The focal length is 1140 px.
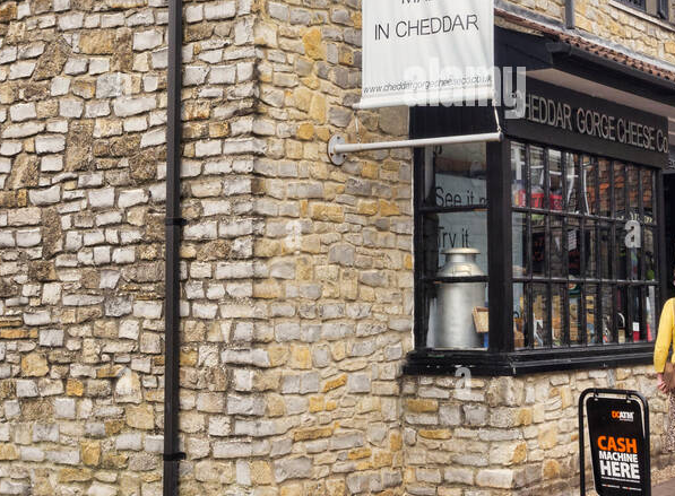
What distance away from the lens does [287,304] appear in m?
7.99

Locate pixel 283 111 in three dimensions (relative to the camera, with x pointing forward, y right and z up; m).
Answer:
(8.02, -0.38, 0.96)

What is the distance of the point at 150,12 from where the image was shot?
27.7 feet

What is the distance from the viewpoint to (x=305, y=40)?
821 centimetres

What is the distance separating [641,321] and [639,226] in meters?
0.89

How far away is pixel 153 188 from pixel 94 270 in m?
0.81

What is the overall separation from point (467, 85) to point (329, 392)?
2.43 metres

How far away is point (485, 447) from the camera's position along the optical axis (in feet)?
27.8

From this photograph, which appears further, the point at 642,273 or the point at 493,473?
the point at 642,273

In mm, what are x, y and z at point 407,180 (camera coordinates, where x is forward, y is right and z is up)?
(9116, 560, 540)

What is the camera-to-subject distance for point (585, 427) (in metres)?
9.53

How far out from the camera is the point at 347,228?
854cm

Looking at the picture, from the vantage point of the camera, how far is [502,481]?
27.4 ft

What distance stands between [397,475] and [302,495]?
3.57 ft

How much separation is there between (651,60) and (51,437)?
7603mm

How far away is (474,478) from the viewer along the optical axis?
27.9ft

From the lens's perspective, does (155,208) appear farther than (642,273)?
No

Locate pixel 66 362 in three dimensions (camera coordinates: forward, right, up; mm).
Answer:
(8876, -1996, -832)

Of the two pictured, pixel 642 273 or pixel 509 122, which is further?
pixel 642 273

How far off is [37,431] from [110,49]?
2915mm

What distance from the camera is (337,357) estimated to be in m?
8.39
